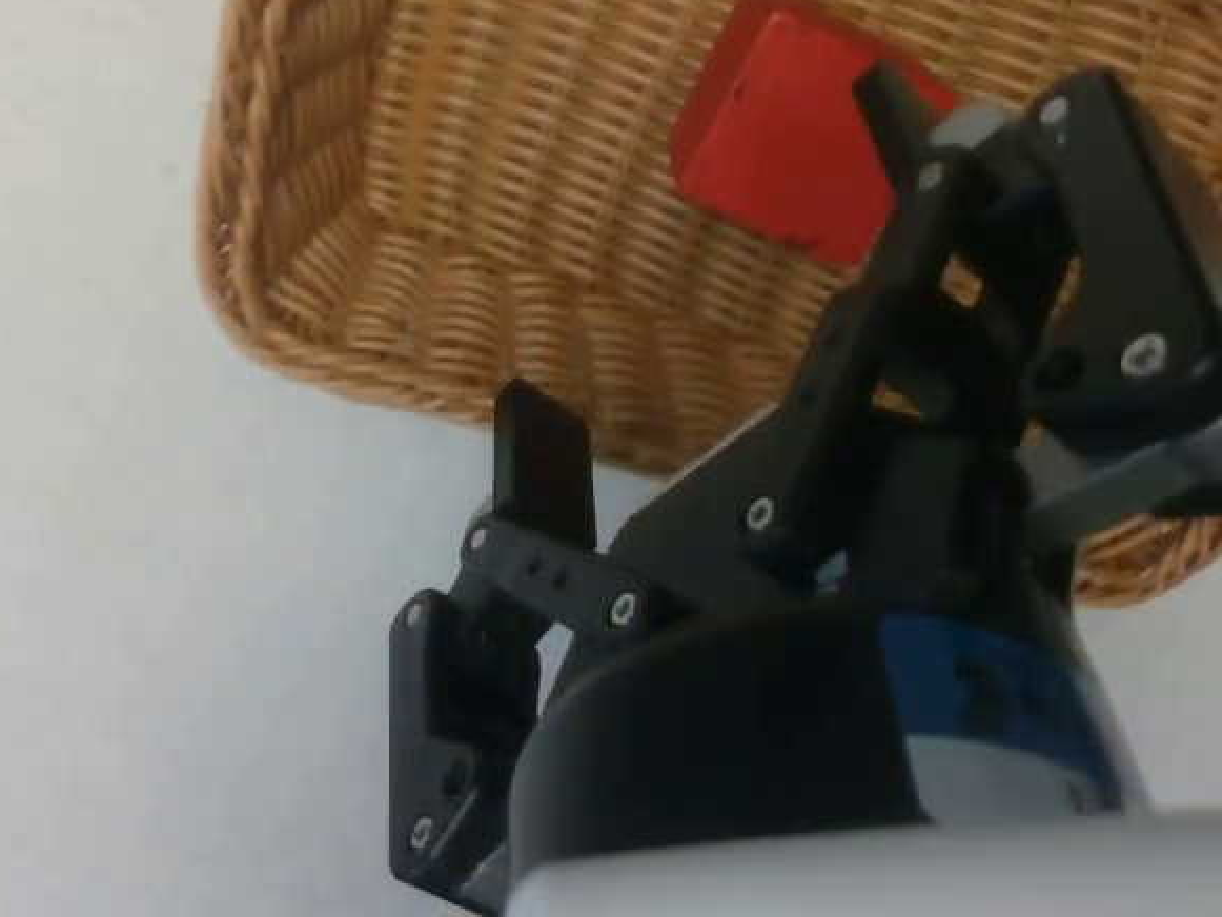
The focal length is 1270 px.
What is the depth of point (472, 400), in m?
0.35
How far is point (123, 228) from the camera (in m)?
0.39
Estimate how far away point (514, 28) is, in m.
0.35
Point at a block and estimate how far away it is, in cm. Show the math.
Location: (791, 129)
Edge pixels: (751, 233), (860, 29)
Size in the image = √((860 - 751)² + (233 - 29)²) = 231 px
Real size ≈ 5.5 cm
Distance = focal length · real size / size in the image = 1270 · 5.5 / 231 = 30.2 cm
